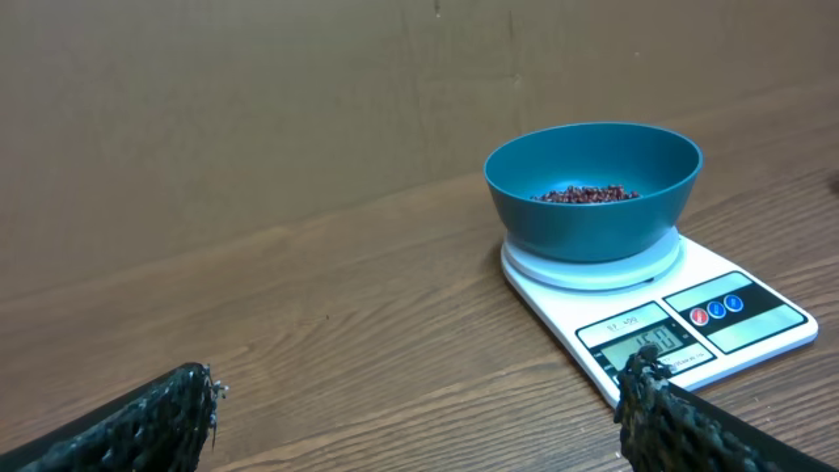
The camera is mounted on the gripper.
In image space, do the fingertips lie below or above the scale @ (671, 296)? below
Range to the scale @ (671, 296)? 307 mm
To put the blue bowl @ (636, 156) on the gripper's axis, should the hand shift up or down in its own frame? down
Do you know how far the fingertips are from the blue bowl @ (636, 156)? 371 mm
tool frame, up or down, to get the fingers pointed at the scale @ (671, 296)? down
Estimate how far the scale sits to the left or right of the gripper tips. 182 mm to the right
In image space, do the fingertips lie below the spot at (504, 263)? yes
